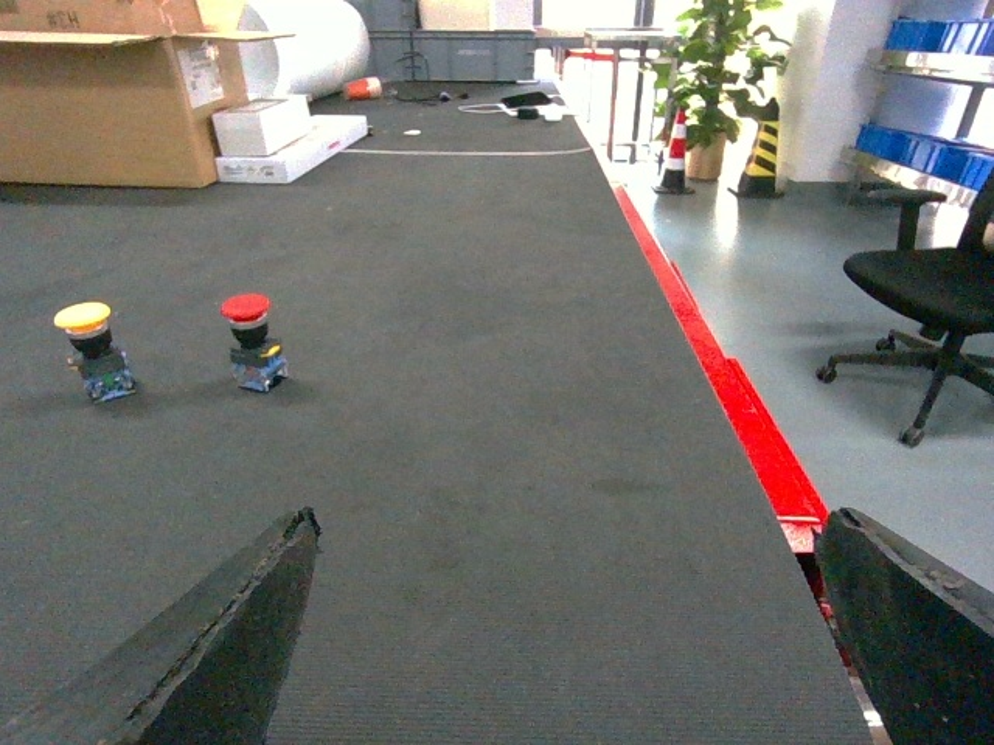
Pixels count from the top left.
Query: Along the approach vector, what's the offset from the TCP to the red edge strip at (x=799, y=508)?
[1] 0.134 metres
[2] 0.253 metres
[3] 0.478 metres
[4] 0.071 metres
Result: 2
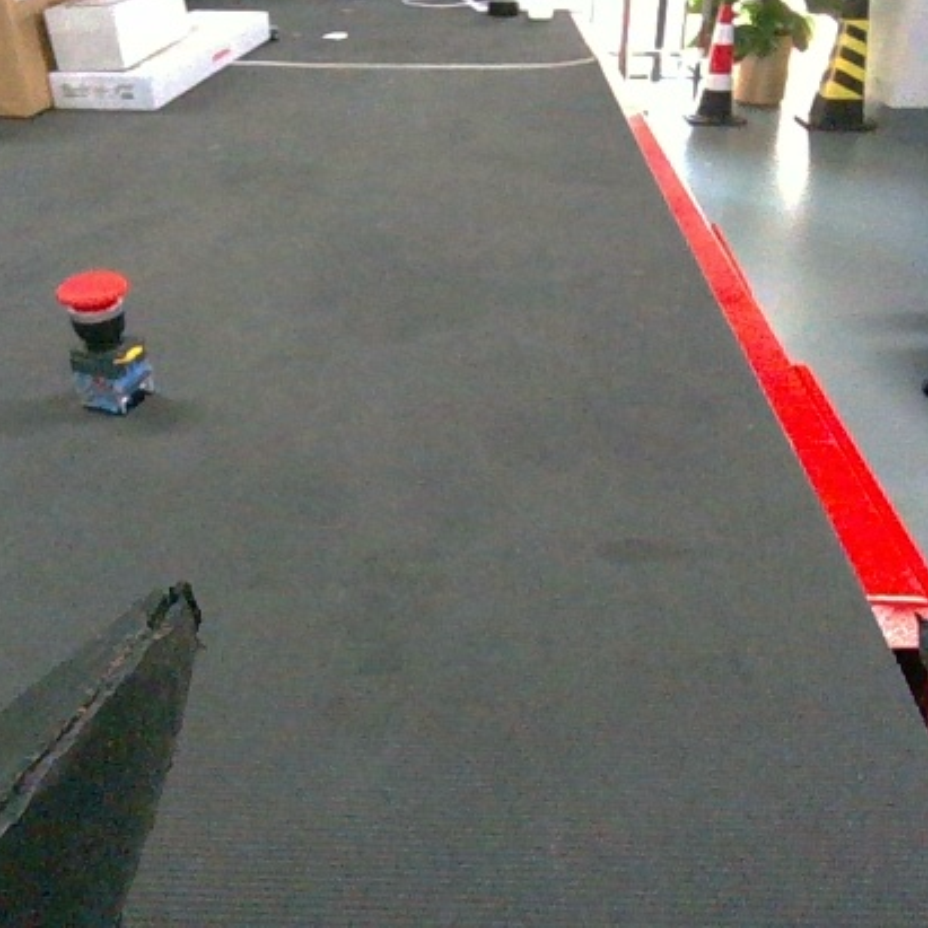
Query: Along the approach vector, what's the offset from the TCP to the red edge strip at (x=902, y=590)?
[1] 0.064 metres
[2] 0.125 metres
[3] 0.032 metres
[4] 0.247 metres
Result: 4
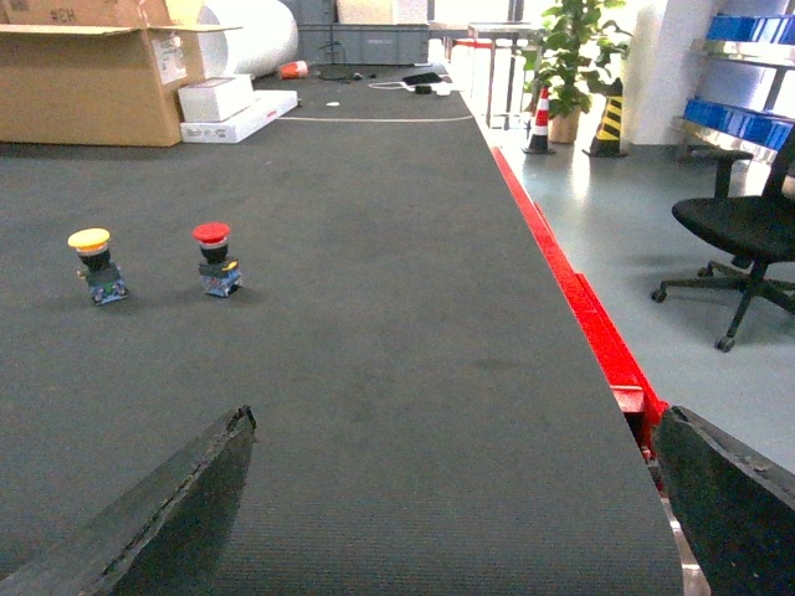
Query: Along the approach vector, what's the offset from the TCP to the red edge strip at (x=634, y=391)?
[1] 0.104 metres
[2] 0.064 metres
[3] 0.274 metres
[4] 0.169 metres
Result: 3
